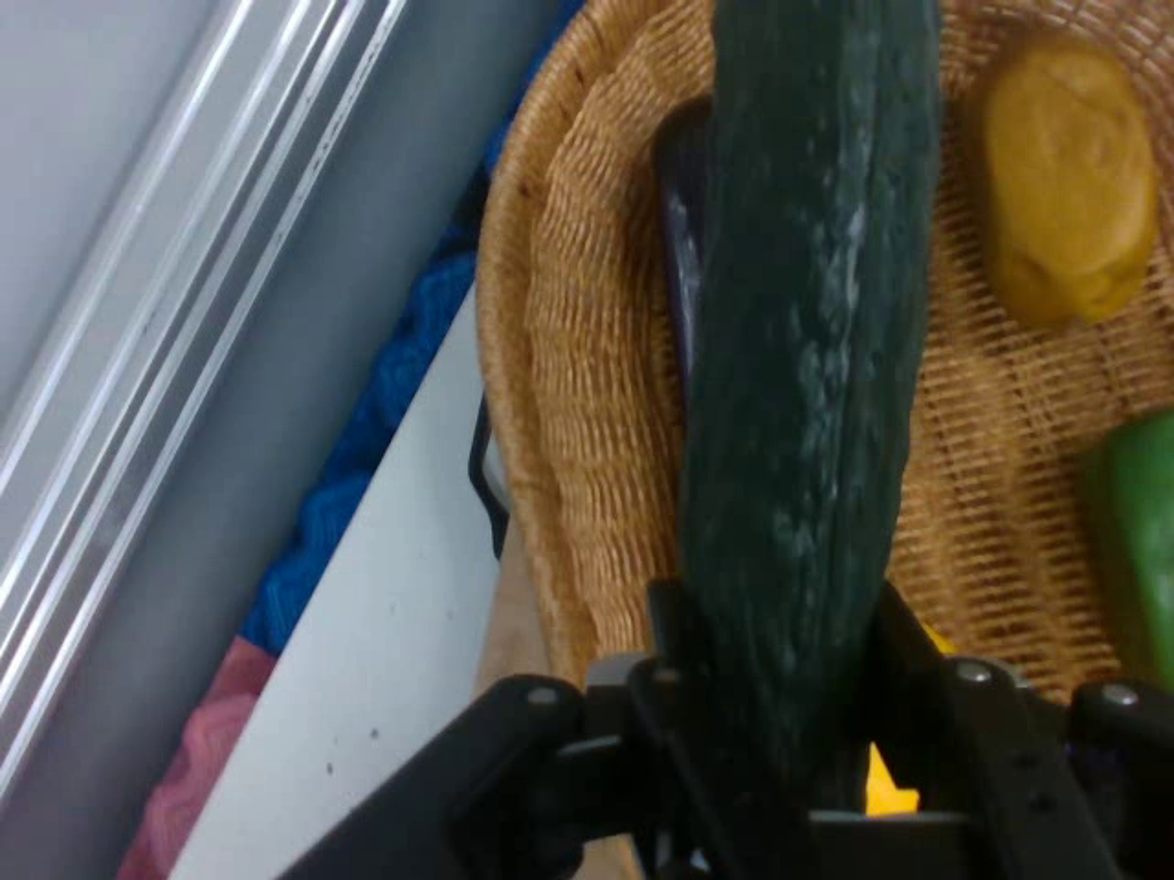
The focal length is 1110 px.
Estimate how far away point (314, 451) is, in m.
0.72
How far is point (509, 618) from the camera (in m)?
0.41
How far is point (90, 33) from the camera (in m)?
0.50
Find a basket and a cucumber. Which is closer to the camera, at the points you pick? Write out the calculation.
Basket: at (993, 567), depth ≈ 36.7 cm
Cucumber: at (820, 173), depth ≈ 14.2 cm
Depths: 14.2 < 36.7
Closer: cucumber
